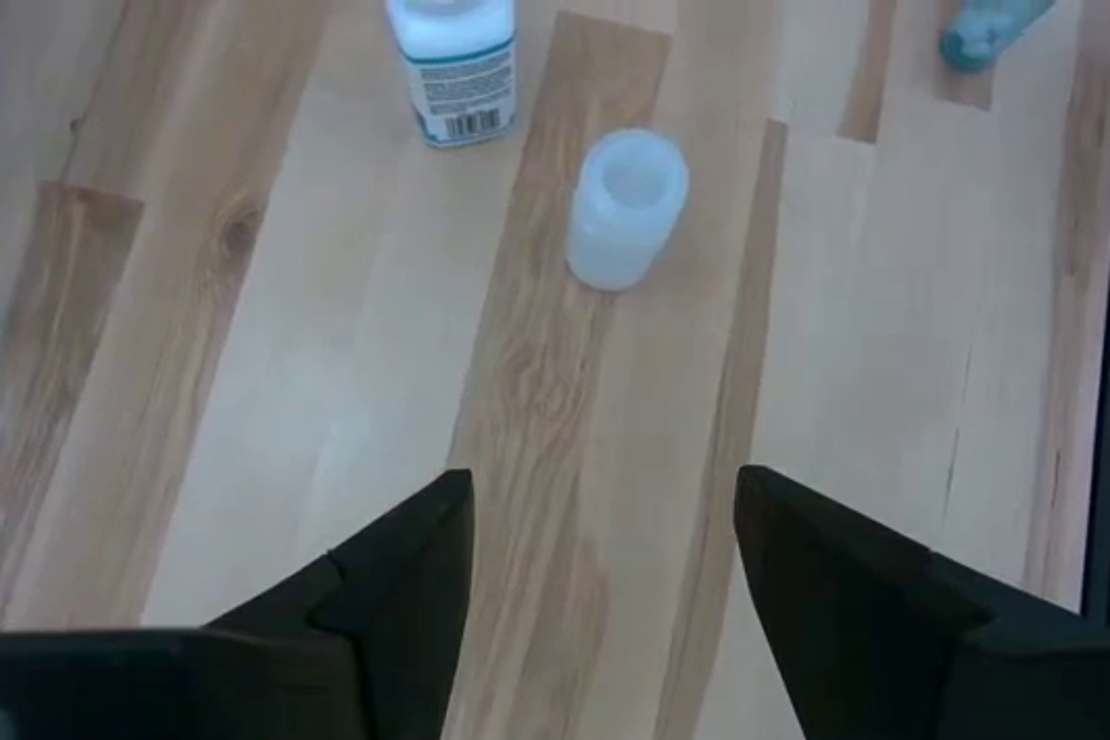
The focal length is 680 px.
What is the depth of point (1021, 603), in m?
0.062
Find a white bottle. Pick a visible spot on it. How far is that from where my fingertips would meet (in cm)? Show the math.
Where the fingertips would meet: at (605, 500), depth ≈ 11.0 cm
White bottle: at (624, 205), depth ≈ 19.4 cm
Forward = object depth − fingertip depth = 19.4 − 11.0 = 8.4 cm
Right of the fingertips ≈ 1.4 cm
Down from the fingertips ≈ -7.0 cm
Straight-line distance = √(forward² + right² + down²) = √(8.4² + 1.4² + (-7.0)²) = 11.0 cm
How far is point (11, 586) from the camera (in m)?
0.228
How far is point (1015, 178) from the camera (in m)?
0.266
